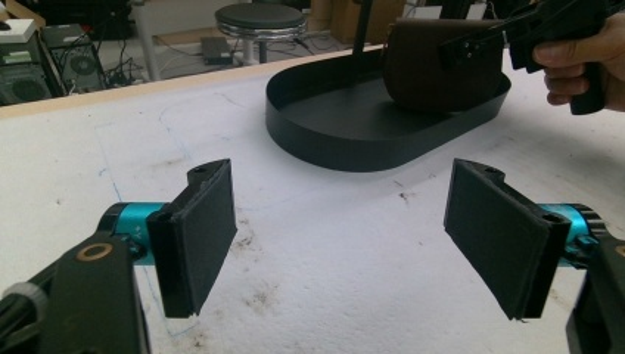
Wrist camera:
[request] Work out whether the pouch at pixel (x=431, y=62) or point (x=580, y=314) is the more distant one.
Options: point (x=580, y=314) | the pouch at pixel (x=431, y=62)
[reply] the pouch at pixel (x=431, y=62)
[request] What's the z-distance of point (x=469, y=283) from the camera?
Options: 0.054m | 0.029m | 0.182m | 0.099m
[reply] 0.182m
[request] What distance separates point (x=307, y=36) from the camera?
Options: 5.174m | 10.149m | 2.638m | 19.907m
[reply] 2.638m
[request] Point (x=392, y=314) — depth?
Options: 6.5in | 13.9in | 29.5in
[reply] 6.5in
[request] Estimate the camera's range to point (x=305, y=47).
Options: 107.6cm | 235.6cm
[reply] 235.6cm
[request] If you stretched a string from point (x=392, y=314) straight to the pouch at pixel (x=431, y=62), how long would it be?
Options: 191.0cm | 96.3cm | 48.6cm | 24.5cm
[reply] 24.5cm
